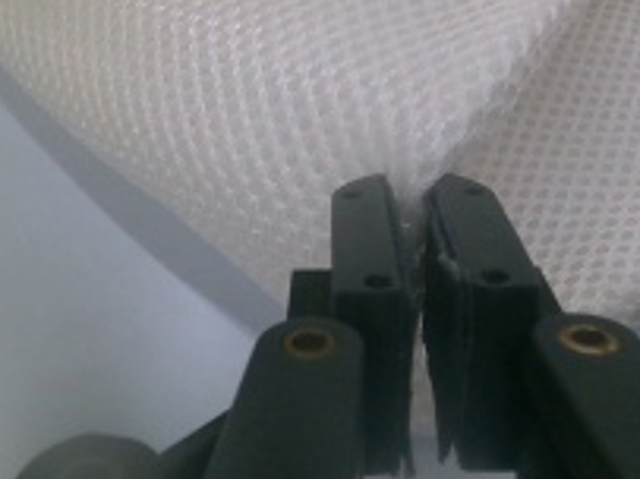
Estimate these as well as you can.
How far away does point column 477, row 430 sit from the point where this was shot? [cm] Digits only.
8.0

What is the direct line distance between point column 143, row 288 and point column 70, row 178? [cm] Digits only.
3.8

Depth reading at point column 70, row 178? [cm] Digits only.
17.3

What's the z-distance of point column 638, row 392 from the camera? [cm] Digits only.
6.2

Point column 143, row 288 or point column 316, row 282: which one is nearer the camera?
point column 316, row 282

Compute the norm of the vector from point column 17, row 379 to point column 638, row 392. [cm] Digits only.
12.9

